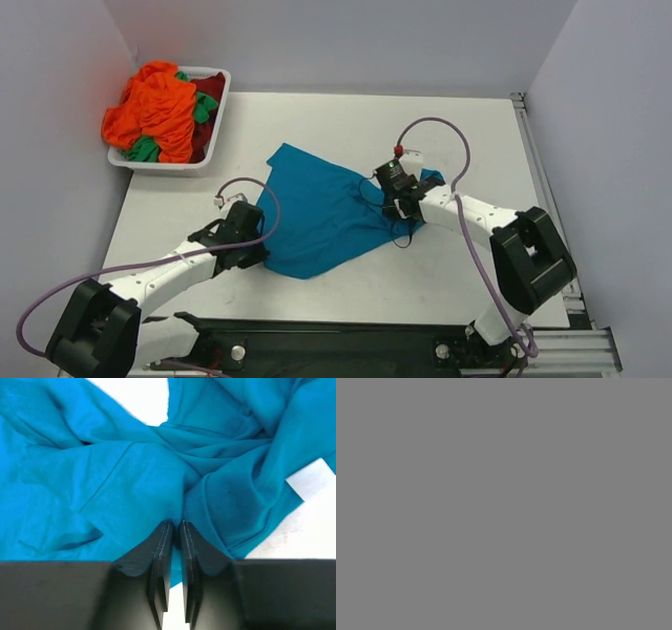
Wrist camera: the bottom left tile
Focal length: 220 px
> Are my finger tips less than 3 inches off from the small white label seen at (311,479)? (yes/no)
no
